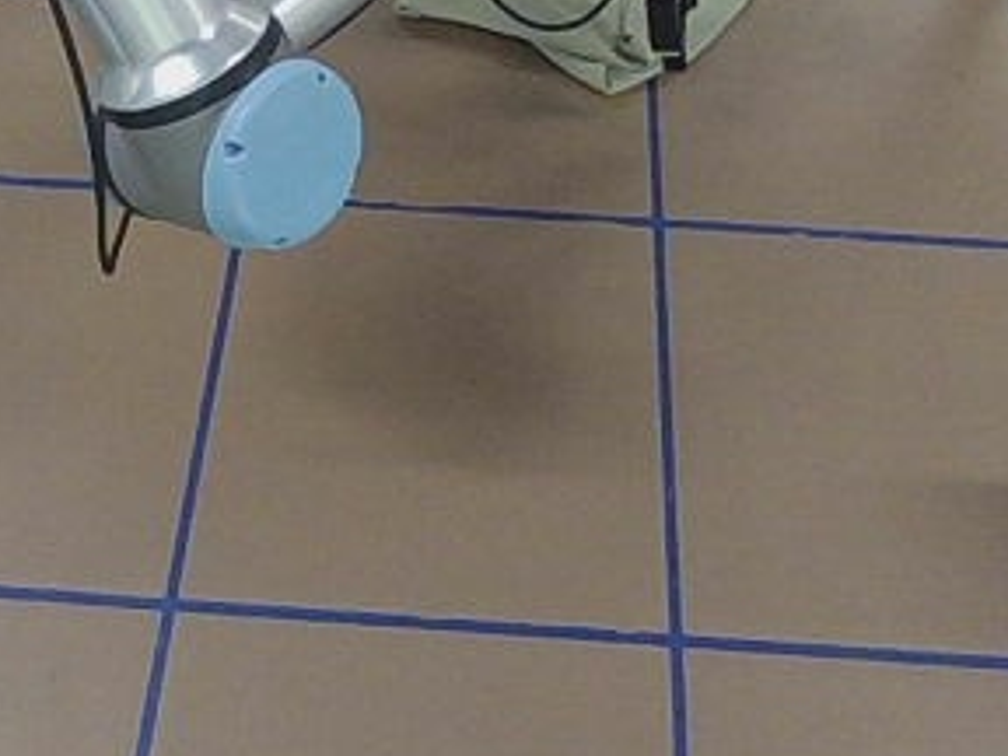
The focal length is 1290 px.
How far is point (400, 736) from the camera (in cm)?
96.8
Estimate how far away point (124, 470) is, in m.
1.090
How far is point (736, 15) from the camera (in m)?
1.403
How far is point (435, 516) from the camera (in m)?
1.067
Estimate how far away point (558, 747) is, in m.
0.962
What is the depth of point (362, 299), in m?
1.190
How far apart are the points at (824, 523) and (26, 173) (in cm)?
80.7
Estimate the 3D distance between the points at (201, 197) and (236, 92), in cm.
6.9
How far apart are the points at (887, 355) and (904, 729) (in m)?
0.329
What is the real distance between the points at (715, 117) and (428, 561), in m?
0.557
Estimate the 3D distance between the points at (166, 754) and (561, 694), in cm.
29.9
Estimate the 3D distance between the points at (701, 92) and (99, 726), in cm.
82.8
